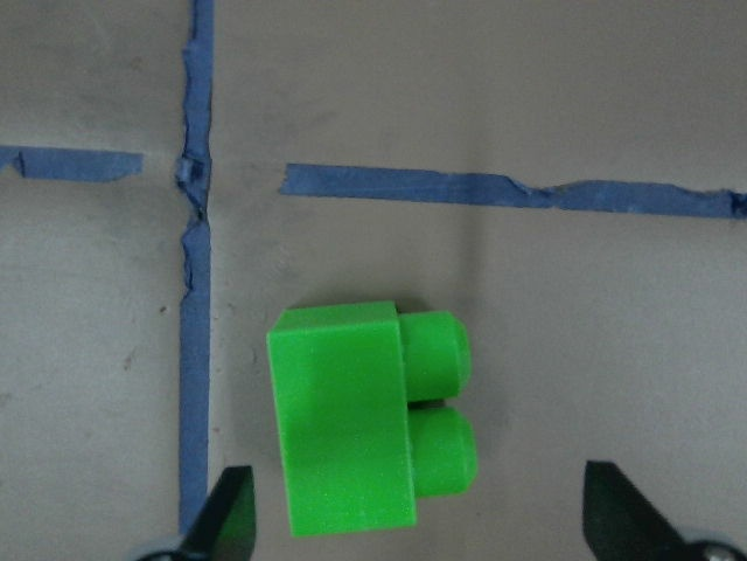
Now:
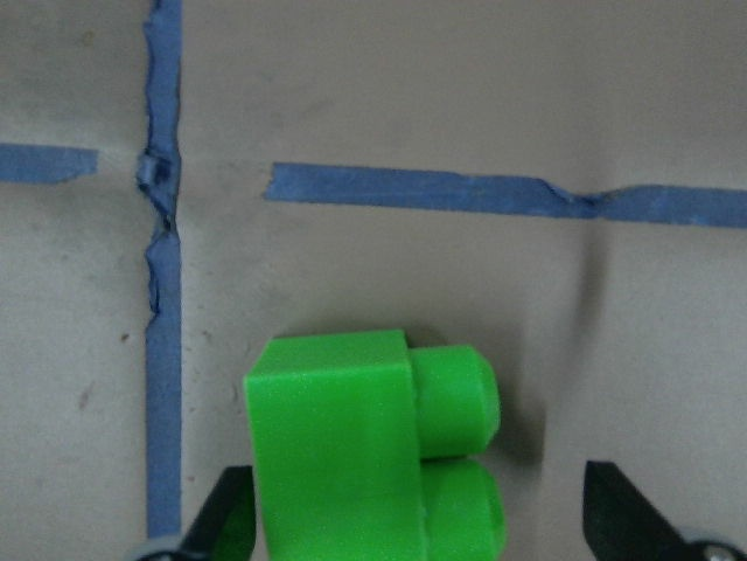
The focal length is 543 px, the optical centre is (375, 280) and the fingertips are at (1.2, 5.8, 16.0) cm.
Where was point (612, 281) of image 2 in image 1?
[564, 259]
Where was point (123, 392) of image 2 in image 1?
[161, 355]
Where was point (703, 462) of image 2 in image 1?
[643, 410]
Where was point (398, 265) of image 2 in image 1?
[389, 247]
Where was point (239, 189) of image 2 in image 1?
[259, 186]
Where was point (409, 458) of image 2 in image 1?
[397, 400]
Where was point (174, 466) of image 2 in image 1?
[202, 419]
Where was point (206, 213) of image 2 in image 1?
[231, 205]
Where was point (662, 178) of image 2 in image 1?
[604, 174]
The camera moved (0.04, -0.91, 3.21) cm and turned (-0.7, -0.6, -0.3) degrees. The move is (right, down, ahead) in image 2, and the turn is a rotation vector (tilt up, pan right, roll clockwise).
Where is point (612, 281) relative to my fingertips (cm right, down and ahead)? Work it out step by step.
In image 1: (564, 259)
Lens distortion: small
With the camera's turn undone = (564, 259) rotated by (0.7, 0.6, 0.3) degrees = (571, 253)
Parallax in x = 571 − 612 = -41 px
Pixels from centre = 571 − 375 = 196 px
Depth = (focal length × move right − pixels from centre × move ahead) ÷ parallax = (543 × 0.04 − 196 × 3.21) ÷ (-41) = (21.72 − 629.16) ÷ (-41) = -607.44 ÷ (-41) = 14.8 cm
Right of the camera = (x − centre x) × depth ÷ focal length = (612 − 375) × 14.8 ÷ 543 = 6.5 cm
Down from the camera = (y − centre y) × depth ÷ focal length = (281 − 280) × 14.8 ÷ 543 = 0.0 cm
Offset = (right, down, depth) − fingertips = (6.5, 0.0, 14.8) − (1.2, 5.8, 16.0) = (5.3, -5.8, -1.2) cm
Would closing now pinch that exact spot? no
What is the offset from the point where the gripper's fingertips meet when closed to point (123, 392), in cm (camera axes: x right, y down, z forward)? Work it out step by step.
In image 1: (161, 355)
Lens distortion: small
With the camera's turn undone = (161, 355) rotated by (0.7, 0.6, 0.3) degrees = (168, 347)
Parallax in x = 168 − 123 = 45 px
Pixels from centre = 168 − 375 = -207 px
Depth = (focal length × move right − pixels from centre × move ahead) ÷ parallax = (543 × 0.04 − (-207) × 3.21) ÷ 45 = (21.72 − (-664.47)) ÷ 45 = 686.19 ÷ 45 = 15.2 cm
Right of the camera = (x − centre x) × depth ÷ focal length = (123 − 375) × 15.2 ÷ 543 = -7.1 cm
Down from the camera = (y − centre y) × depth ÷ focal length = (392 − 280) × 15.2 ÷ 543 = 3.1 cm
Offset = (right, down, depth) − fingertips = (-7.1, 3.1, 15.2) − (1.2, 5.8, 16.0) = (-8.3, -2.7, -0.8) cm
Would closing now pinch that exact spot? no
